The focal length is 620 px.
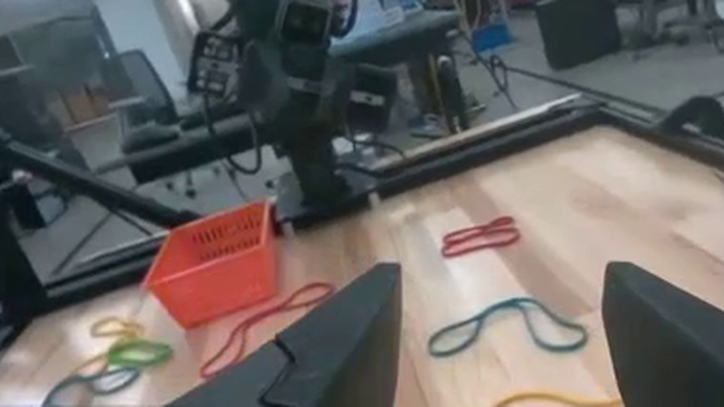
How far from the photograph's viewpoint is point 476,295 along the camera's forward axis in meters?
0.486

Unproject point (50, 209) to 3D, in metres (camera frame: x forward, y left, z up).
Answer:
(3.947, 1.819, -0.028)

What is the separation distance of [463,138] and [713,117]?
34.4 cm

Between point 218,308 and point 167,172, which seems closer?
point 218,308

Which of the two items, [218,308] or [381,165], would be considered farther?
[381,165]

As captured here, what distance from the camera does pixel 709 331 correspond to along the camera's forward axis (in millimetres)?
73

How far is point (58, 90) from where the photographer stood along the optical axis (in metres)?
4.110

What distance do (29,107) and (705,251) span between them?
14.376 feet

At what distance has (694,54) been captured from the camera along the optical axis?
378.4cm

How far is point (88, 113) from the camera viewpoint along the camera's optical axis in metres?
4.155

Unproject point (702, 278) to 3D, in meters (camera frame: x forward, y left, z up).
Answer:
(0.402, -0.235, -0.052)

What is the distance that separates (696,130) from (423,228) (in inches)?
11.85

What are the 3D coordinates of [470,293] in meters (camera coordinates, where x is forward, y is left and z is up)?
(0.492, -0.088, -0.072)

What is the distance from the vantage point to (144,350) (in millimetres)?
592

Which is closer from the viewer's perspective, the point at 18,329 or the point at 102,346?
the point at 102,346

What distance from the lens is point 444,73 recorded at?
65.15 inches

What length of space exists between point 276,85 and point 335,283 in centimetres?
18.9

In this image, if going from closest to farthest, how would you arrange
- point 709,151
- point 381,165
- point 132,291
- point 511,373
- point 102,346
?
point 511,373, point 709,151, point 102,346, point 132,291, point 381,165

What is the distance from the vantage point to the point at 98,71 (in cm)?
411.5

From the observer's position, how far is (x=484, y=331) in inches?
17.16

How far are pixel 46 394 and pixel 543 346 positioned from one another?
43.2cm

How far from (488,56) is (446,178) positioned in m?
3.803

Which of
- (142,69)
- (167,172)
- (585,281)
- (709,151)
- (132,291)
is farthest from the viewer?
(142,69)
